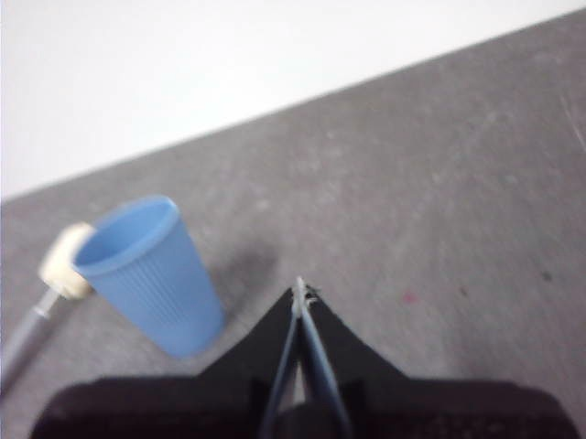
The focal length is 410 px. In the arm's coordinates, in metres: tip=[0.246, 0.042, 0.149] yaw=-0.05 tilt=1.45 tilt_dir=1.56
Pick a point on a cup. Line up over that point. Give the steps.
Cup: at (151, 273)
Spot straight below the gripper: below the image
Error right in the image: about -0.120 m
Error up in the image: about 0.125 m
Image right, in the arm's axes = (cos(yaw), sin(yaw)) = (cos(-0.05), sin(-0.05)) = (0.999, -0.050)
Image up, in the arm's axes = (-sin(yaw), cos(yaw)) = (0.050, 0.999)
Move = error right * image right + error up * image up = -0.120 * (0.999, -0.050) + 0.125 * (0.050, 0.999) = (-0.114, 0.131) m
Goal = tip + move = (0.246, 0.042) + (-0.114, 0.131) = (0.132, 0.173) m
Distance to move = sqrt((-0.114)^2 + 0.131^2) = 0.174 m
Already lined up (within 0.02 m)? 0.174 >= 0.02, so no
